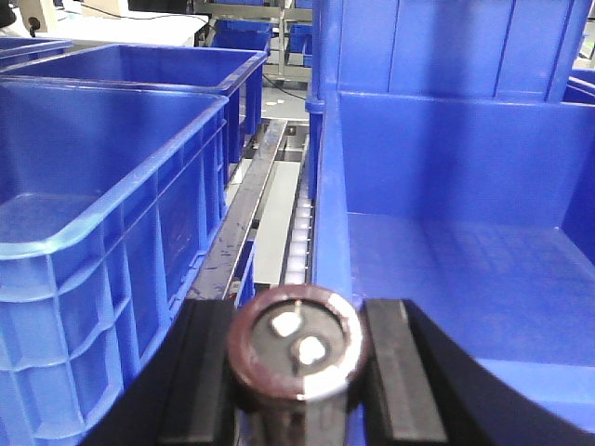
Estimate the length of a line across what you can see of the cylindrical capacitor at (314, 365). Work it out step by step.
True span ≈ 2.5 cm
Endpoints: (231, 365), (363, 365)
Apparent span = 363 − 231 = 132 px
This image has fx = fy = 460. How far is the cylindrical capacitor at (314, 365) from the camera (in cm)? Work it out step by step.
Depth = focal length × true span / apparent span = 460 × 2.5 / 132 = 8.7 cm
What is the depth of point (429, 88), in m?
0.57
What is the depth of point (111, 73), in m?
1.01
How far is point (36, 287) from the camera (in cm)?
23.5
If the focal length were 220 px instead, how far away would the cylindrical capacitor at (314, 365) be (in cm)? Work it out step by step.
Depth = focal length × true span / apparent span = 220 × 2.5 / 132 = 4.2 cm
